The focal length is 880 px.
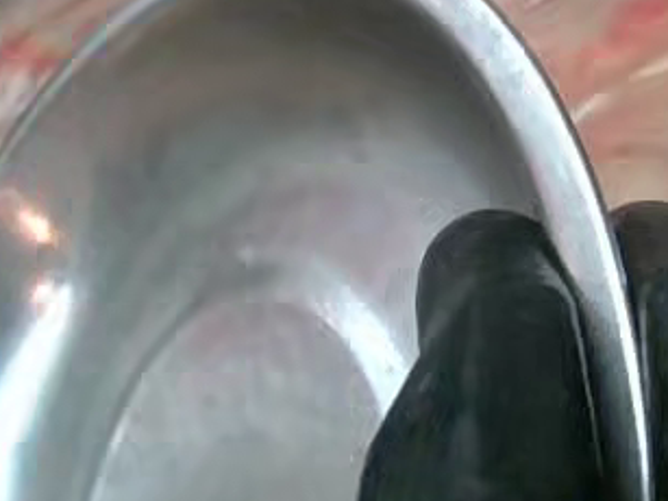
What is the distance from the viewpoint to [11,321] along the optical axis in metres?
0.208

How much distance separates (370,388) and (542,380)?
73 millimetres

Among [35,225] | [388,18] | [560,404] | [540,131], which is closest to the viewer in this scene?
[560,404]

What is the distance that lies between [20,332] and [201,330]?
0.178 feet

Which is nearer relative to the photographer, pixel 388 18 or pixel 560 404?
pixel 560 404

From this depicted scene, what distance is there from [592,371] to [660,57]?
23.6 cm

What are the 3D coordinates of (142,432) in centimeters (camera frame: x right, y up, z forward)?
(-3.7, -3.7, 18.2)

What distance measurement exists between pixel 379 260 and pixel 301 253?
0.072ft

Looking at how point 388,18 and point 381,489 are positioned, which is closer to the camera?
point 381,489

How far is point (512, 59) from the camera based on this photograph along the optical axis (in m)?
0.090

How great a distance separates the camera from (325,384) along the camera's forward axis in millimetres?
142

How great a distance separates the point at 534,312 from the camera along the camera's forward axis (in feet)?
0.225

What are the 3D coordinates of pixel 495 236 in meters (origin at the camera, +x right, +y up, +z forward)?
(0.015, 0.001, 0.081)

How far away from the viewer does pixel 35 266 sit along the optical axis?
20.6cm

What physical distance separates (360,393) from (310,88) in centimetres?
5.3

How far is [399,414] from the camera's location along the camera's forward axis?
0.067 m

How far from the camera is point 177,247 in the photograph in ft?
0.607

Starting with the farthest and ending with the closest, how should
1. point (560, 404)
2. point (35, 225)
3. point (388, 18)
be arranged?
point (35, 225)
point (388, 18)
point (560, 404)

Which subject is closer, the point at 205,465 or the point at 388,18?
the point at 388,18

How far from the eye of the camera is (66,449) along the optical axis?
19.7 cm

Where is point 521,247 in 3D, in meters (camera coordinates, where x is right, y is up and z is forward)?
(0.017, 0.000, 0.078)

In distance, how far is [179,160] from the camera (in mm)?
182
